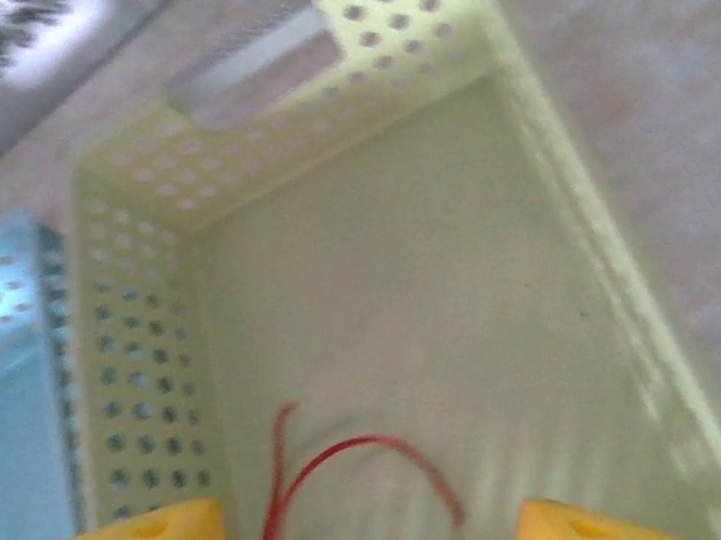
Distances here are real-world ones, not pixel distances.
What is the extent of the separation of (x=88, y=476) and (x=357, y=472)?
11.0 centimetres

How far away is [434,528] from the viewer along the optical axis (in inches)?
9.22

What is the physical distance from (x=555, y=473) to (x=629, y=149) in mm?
142

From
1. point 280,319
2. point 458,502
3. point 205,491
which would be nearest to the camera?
point 458,502

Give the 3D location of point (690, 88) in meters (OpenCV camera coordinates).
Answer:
(0.142, -0.078, 0.253)

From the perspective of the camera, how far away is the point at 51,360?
243 mm

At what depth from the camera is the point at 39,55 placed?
1.444 ft

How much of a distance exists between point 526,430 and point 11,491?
1.001 feet

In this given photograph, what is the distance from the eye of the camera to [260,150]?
11.99 inches

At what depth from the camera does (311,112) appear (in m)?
0.291

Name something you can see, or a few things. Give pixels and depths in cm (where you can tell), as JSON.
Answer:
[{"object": "red cable", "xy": [330, 452]}, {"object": "basket floor", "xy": [485, 317], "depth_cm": 25.4}]

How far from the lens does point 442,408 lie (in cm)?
24.9

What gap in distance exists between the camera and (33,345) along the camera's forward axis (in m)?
0.371

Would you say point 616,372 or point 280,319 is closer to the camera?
point 616,372

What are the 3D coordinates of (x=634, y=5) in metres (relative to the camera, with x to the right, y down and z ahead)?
(0.128, -0.123, 0.278)

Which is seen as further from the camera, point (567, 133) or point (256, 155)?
point (256, 155)

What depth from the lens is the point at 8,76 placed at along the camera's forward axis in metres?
0.442

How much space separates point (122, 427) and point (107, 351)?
3.7 centimetres
